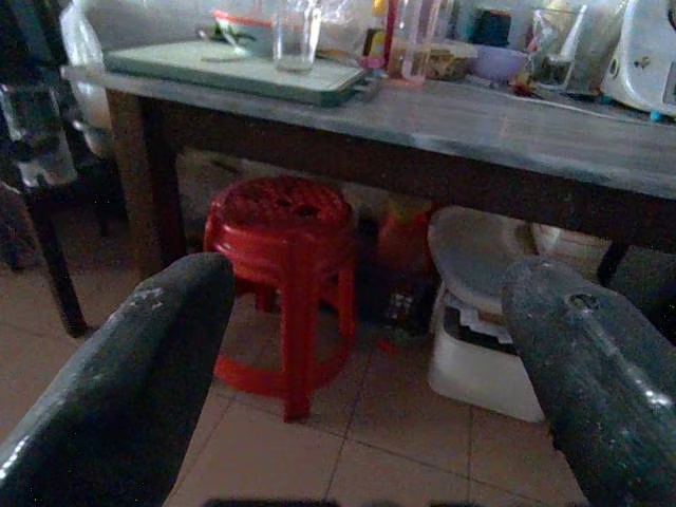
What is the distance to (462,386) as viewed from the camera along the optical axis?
0.99m

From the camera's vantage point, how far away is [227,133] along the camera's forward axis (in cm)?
60.2

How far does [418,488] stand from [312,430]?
241 millimetres

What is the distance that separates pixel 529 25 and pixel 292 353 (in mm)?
883

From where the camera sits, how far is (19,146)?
85.3 centimetres

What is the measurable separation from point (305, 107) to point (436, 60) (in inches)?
16.10

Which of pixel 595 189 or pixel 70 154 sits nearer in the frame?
pixel 595 189

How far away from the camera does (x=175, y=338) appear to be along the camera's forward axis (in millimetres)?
69

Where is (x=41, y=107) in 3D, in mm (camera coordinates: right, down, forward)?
(-598, -295, 861)

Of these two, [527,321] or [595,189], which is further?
[595,189]

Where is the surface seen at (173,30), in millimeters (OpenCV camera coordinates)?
(-367, -495, 946)

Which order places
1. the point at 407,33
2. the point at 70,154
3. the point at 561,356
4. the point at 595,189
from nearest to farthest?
the point at 561,356 → the point at 595,189 → the point at 407,33 → the point at 70,154

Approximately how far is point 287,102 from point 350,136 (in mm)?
100

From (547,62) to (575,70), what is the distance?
66mm

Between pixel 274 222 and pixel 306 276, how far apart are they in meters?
0.12

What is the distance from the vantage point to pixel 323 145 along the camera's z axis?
0.58 m

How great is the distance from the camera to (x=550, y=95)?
868 millimetres

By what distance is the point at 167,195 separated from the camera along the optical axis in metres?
0.74

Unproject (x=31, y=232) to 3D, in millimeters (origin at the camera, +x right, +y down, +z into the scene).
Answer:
(-668, -46, 929)

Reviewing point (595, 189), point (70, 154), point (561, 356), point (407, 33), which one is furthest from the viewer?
point (70, 154)

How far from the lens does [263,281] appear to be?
2.567 ft

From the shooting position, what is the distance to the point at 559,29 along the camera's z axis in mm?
932

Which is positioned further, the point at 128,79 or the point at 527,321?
the point at 128,79
